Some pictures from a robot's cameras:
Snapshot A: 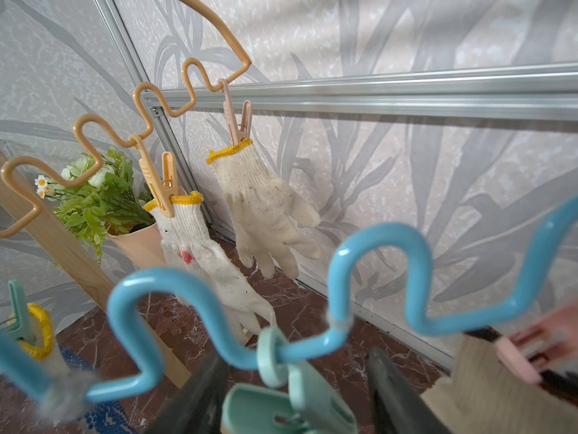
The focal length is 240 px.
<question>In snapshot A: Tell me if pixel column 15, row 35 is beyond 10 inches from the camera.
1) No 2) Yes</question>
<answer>2</answer>
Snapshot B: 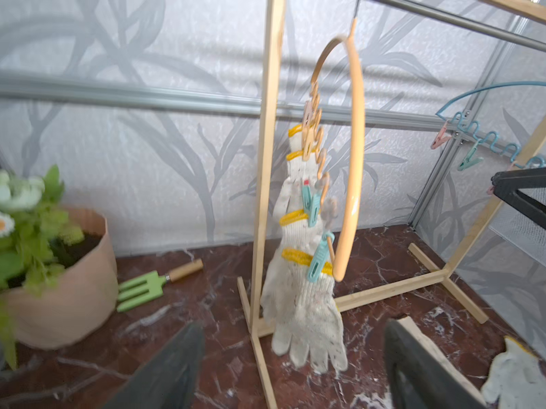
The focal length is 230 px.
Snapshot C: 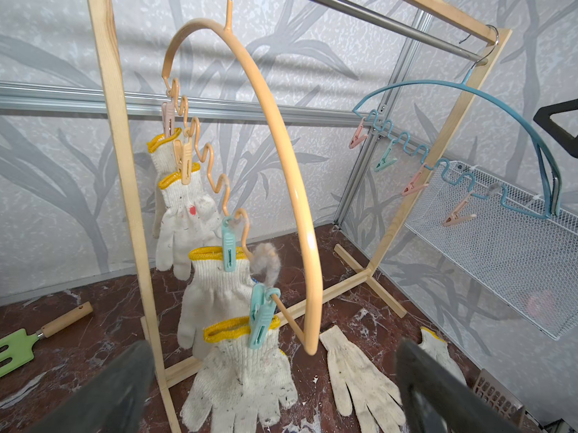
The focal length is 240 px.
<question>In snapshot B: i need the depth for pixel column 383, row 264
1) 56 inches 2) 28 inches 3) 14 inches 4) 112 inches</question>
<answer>2</answer>
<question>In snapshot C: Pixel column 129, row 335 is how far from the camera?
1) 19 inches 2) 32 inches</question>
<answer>1</answer>
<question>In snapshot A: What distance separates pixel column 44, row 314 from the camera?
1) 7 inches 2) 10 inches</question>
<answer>1</answer>
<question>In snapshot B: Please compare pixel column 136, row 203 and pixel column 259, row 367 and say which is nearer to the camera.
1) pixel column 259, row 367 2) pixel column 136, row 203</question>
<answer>1</answer>
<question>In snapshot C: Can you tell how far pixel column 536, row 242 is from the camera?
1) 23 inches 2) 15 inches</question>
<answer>1</answer>
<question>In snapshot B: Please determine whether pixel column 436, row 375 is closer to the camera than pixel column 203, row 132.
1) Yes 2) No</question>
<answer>1</answer>
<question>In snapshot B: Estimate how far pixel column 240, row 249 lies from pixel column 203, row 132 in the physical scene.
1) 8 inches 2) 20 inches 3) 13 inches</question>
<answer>3</answer>
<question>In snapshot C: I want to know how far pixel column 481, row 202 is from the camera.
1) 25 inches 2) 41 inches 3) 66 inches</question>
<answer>1</answer>
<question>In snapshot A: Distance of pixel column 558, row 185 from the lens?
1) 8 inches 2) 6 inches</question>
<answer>1</answer>
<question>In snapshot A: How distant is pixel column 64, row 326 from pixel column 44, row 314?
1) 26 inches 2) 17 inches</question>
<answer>1</answer>
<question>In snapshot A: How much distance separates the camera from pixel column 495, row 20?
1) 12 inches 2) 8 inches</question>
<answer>2</answer>
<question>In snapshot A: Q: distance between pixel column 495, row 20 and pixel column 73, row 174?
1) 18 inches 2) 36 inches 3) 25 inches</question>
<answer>3</answer>
